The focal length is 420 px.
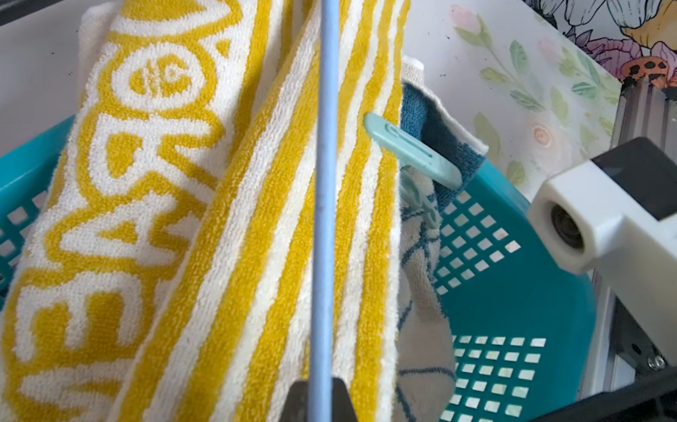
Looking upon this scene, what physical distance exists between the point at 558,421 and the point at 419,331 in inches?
4.94

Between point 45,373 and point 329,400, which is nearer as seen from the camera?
point 329,400

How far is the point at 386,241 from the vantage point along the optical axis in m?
0.17

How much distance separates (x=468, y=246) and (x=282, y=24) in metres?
0.18

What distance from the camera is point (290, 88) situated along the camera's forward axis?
0.564ft

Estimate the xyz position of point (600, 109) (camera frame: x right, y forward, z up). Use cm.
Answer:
(33.1, 53.9, 12.3)

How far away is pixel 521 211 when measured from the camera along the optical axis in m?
0.27

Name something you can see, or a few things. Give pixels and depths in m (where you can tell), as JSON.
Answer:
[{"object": "light blue wire hanger", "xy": [323, 129]}, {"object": "mint green clothespin", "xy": [409, 148], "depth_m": 0.192}]

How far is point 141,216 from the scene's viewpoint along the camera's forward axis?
15.7 cm

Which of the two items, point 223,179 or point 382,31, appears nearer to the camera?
point 223,179

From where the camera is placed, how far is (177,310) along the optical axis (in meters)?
0.13

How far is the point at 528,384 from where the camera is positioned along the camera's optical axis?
0.24m

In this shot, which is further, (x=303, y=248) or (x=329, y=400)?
(x=303, y=248)

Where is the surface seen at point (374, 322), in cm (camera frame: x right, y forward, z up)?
(1.2, 15.3, -3.6)

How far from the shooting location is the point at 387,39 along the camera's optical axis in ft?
0.70

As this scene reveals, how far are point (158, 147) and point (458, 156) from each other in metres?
0.17

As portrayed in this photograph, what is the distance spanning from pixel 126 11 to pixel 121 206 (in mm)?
84

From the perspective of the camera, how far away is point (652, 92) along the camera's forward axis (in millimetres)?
605
